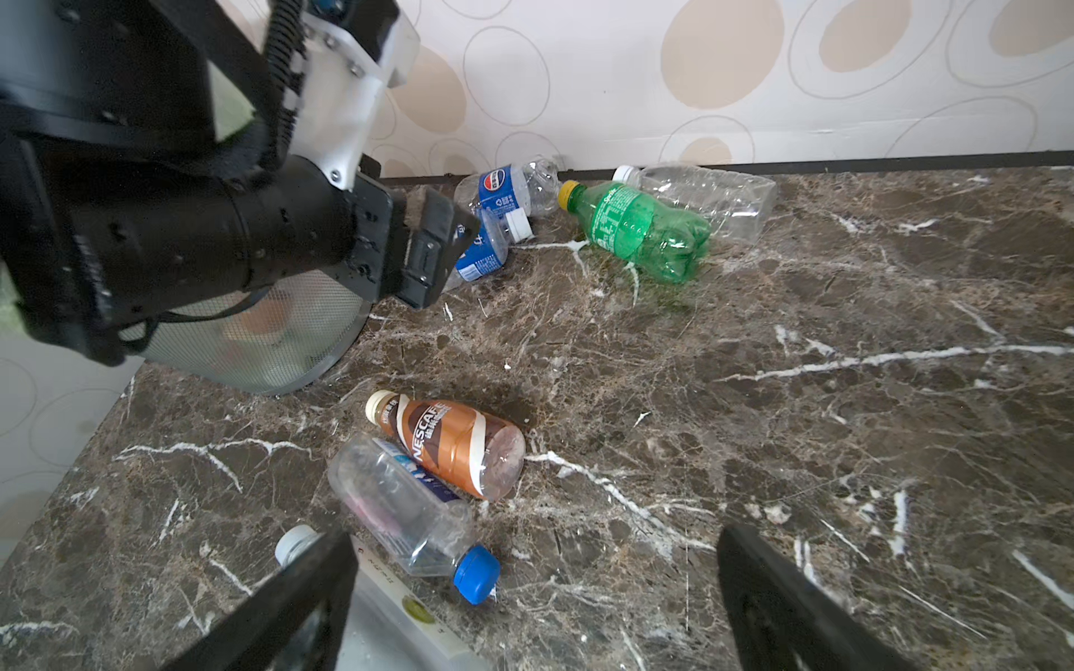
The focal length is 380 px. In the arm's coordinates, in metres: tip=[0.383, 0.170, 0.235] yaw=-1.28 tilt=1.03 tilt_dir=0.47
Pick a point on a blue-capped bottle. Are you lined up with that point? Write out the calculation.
Blue-capped bottle: at (407, 510)
Where the gripper would land if lowered straight down: (617, 561)
Error right in the picture ~ -0.146 m
Error up in the picture ~ 0.032 m
Picture right, in the arm's axes = (cos(yaw), sin(yaw)) = (cos(-1.28), sin(-1.28)) = (0.287, -0.958)
Picture up, in the arm's axes = (-sin(yaw), cos(yaw)) = (0.958, 0.287)
Move = error right * picture right + error up * picture up = -0.146 * (0.287, -0.958) + 0.032 * (0.958, 0.287) = (-0.011, 0.149) m
Goal = tip + move = (0.383, 0.170) + (-0.011, 0.149) = (0.372, 0.319) m
Length of the move = sqrt((-0.011)**2 + 0.149**2) = 0.149 m
Lined up (within 0.02 m)? 0.149 >= 0.02, so no
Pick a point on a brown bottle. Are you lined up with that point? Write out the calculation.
Brown bottle: at (453, 445)
Where the gripper would land if lowered straight down: (617, 561)
Error right in the picture ~ -0.109 m
Error up in the picture ~ 0.072 m
Picture right, in the arm's axes = (cos(yaw), sin(yaw)) = (cos(-1.28), sin(-1.28)) = (0.287, -0.958)
Picture up, in the arm's axes = (-sin(yaw), cos(yaw)) = (0.958, 0.287)
Move = error right * picture right + error up * picture up = -0.109 * (0.287, -0.958) + 0.072 * (0.958, 0.287) = (0.038, 0.125) m
Goal = tip + move = (0.383, 0.170) + (0.038, 0.125) = (0.421, 0.295) m
Length of the move = sqrt(0.038**2 + 0.125**2) = 0.131 m
Lined up (within 0.02 m)? 0.131 >= 0.02, so no
